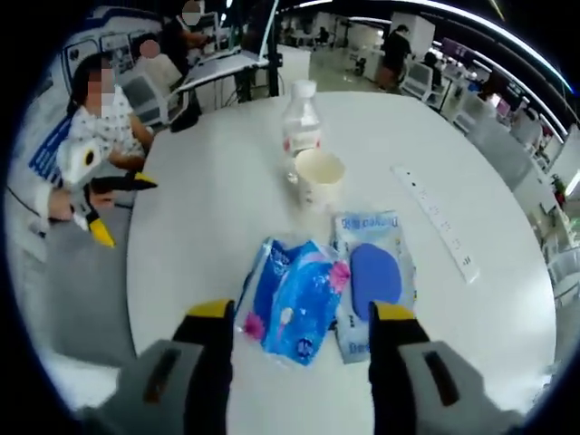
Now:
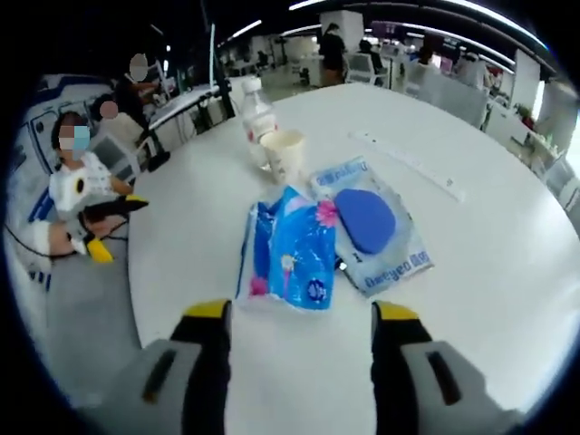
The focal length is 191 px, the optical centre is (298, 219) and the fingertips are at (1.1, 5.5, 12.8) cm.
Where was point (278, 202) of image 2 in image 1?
[295, 250]
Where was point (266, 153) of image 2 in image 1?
[298, 174]
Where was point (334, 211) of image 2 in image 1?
[347, 276]
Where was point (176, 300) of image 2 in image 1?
[170, 310]
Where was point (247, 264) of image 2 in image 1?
[248, 297]
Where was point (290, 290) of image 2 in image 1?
[281, 341]
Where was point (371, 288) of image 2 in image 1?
[351, 355]
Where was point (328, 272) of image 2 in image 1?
[320, 335]
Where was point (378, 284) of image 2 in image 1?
[358, 353]
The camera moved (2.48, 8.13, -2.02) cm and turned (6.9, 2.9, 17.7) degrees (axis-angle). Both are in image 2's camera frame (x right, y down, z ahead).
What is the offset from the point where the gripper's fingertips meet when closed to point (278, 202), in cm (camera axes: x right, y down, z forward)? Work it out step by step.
Same point in image 1: (295, 250)
Lens distortion: small
Without the rotation = (295, 250) rotated by (-6.9, -2.9, -17.7) degrees = (299, 275)
Shift in y = 275 - 202 = 73 px
Pixels from centre = 275 - 219 = 56 px
Depth = (focal length × move down - pixels from centre × move ahead) / shift = (191 × 8.13 - 56 × (-2.02)) / 73 = (1552.83 - (-113.12)) / 73 = 1665.95 / 73 = 22.8 cm
Right of the camera = (x - centre x) × depth / focal length = (278 - 298) × 22.8 / 191 = -2.4 cm
Down from the camera = (y - centre y) × depth / focal length = (202 - 219) × 22.8 / 191 = -2.0 cm
Offset = (right, down, depth) - fingertips = (-2.4, -2.0, 22.8) - (1.1, 5.5, 12.8) = (-3.5, -7.5, 10.0) cm
Is that point where the fingertips would close? no
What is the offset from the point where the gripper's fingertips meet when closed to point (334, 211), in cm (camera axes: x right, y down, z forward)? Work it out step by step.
Same point in image 1: (347, 276)
Lens distortion: small
Without the rotation = (347, 276) rotated by (-6.9, -2.9, -17.7) degrees = (358, 284)
Shift in y = 284 - 211 = 73 px
Pixels from centre = 284 - 219 = 65 px
Depth = (focal length × move down - pixels from centre × move ahead) / shift = (191 × 8.13 - 65 × (-2.02)) / 73 = (1552.83 - (-131.3)) / 73 = 1684.13 / 73 = 23.1 cm
Right of the camera = (x - centre x) × depth / focal length = (334 - 298) × 23.1 / 191 = 4.4 cm
Down from the camera = (y - centre y) × depth / focal length = (211 - 219) × 23.1 / 191 = -1.0 cm
Offset = (right, down, depth) - fingertips = (4.4, -1.0, 23.1) - (1.1, 5.5, 12.8) = (3.3, -6.5, 10.3) cm
Is that point where the fingertips would close? no
